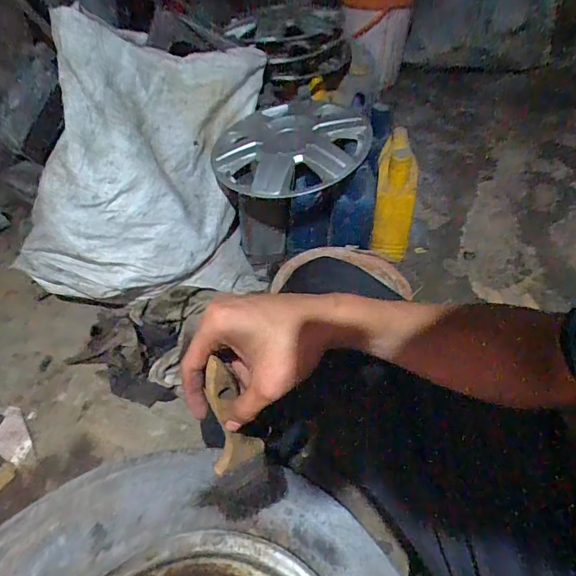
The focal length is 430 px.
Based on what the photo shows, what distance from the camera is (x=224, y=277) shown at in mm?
1011

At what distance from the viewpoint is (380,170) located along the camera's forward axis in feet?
2.943

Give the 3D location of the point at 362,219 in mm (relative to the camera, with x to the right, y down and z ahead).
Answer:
(183, -168, 1052)

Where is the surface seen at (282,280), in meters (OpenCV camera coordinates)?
(-0.012, -0.016, 0.876)

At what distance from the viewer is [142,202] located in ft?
2.780

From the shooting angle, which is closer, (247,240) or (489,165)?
(247,240)

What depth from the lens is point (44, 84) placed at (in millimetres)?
1085

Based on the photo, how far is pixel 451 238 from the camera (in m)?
1.123

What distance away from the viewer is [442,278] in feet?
3.347

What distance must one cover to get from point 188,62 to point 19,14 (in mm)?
383

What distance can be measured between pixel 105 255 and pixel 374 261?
1.831ft

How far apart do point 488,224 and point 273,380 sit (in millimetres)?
1065

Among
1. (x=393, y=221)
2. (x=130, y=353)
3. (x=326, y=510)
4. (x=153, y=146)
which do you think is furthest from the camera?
(x=393, y=221)

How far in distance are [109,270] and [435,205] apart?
0.924 meters

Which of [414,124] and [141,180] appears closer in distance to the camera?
[141,180]

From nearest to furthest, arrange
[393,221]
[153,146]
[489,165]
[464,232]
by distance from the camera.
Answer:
1. [153,146]
2. [393,221]
3. [464,232]
4. [489,165]

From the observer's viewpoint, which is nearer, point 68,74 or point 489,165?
point 68,74

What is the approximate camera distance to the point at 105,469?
46.4 cm

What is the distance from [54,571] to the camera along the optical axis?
1.264 feet

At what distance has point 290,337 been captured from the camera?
29.4 cm

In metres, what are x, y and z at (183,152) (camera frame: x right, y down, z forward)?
(-0.227, -0.294, 0.928)

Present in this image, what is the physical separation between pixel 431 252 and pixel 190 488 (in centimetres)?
85.0

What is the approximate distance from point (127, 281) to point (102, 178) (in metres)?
0.211
